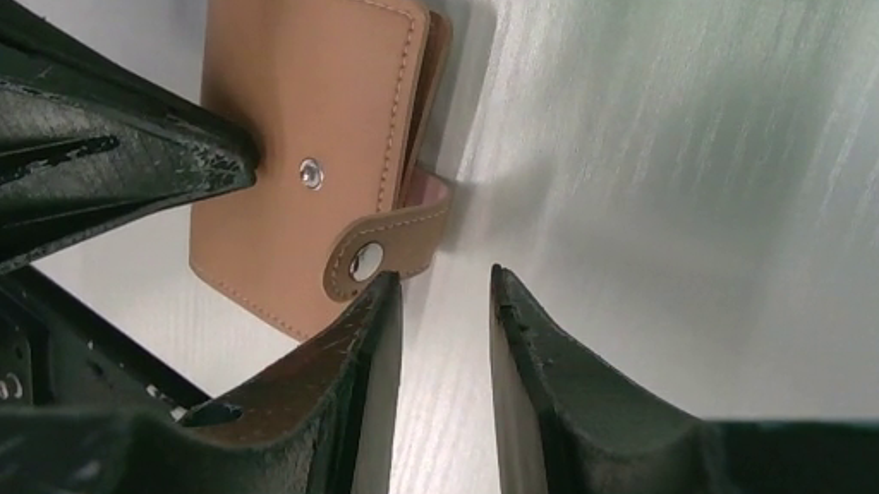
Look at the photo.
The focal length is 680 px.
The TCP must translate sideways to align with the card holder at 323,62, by 3.2 centimetres left.
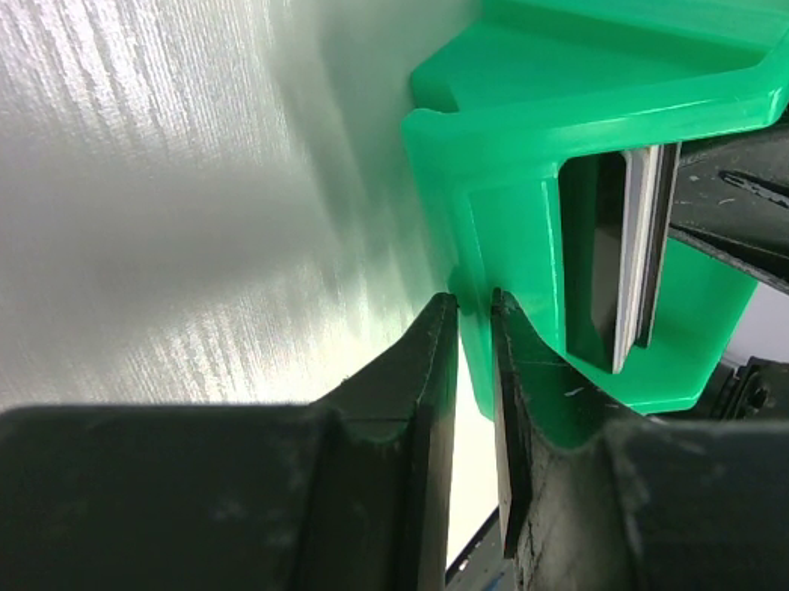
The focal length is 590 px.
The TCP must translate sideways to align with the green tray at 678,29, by 4.1 centimetres right.
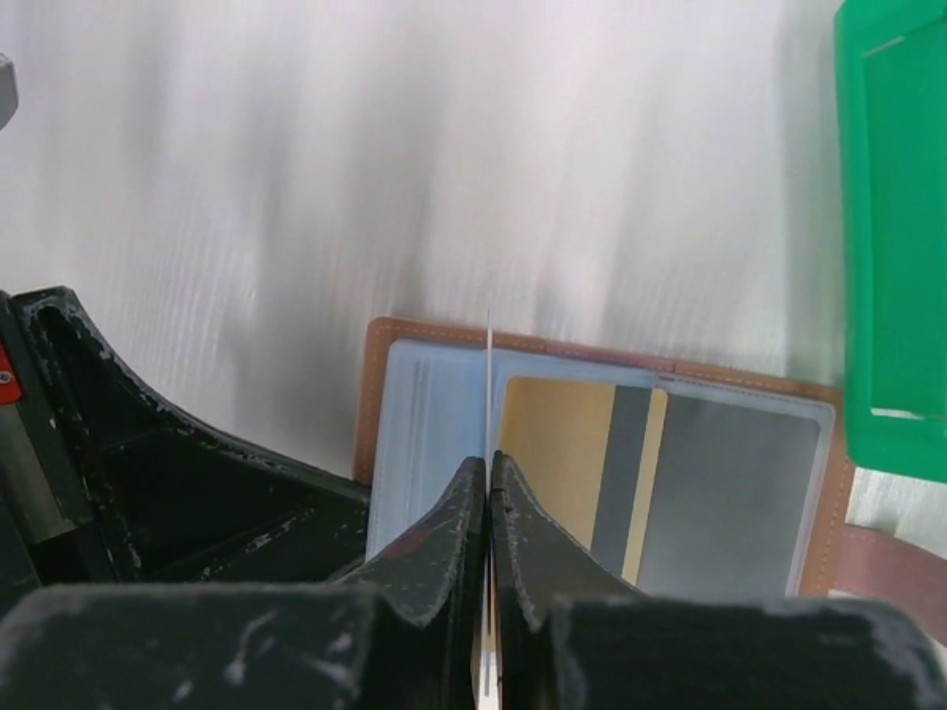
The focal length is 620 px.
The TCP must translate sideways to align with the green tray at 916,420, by 10.5 centimetres right.
